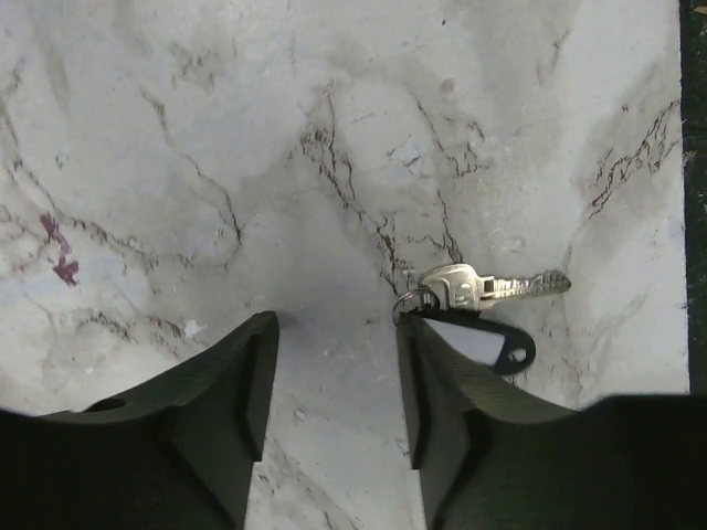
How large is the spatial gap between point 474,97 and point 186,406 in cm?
11.7

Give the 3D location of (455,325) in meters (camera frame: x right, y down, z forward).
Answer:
(0.034, 0.019, 0.151)

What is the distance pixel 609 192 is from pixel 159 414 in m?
0.146

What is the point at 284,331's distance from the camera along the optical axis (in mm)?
157

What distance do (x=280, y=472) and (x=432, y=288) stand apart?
100 millimetres

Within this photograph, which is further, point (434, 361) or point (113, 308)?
point (113, 308)

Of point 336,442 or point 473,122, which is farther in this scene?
point 336,442

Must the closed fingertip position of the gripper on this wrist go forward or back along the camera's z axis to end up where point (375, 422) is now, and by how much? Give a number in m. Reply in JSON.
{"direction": "forward", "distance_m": 0.022}

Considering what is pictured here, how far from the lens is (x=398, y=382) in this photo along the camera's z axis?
16.5cm

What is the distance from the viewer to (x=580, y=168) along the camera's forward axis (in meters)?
0.140

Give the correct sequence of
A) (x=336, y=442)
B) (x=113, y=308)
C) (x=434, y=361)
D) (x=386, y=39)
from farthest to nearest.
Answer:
(x=336, y=442) > (x=113, y=308) > (x=386, y=39) > (x=434, y=361)

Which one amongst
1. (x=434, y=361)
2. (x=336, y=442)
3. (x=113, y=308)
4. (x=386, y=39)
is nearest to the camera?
(x=434, y=361)

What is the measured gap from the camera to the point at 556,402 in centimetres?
17.0

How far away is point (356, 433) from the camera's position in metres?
0.172

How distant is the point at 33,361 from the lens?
0.159 meters

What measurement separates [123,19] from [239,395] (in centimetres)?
11.2

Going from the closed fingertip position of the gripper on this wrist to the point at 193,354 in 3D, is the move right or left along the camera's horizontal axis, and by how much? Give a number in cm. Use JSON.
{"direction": "left", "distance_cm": 5.4}

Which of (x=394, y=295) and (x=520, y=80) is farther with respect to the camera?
(x=394, y=295)

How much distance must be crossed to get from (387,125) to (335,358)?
0.276 feet

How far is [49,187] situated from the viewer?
0.455ft

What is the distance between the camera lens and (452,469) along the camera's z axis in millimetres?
70

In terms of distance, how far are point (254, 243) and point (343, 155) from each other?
0.042 meters

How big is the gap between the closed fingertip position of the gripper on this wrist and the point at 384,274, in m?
0.024

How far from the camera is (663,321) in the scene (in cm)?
15.9

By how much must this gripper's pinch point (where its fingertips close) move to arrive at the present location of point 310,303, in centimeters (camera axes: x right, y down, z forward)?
(-1.0, -0.7, 0.5)

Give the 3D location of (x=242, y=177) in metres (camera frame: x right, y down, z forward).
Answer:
(-0.037, -0.030, 0.139)

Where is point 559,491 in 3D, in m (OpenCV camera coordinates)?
(0.019, 0.021, 0.041)
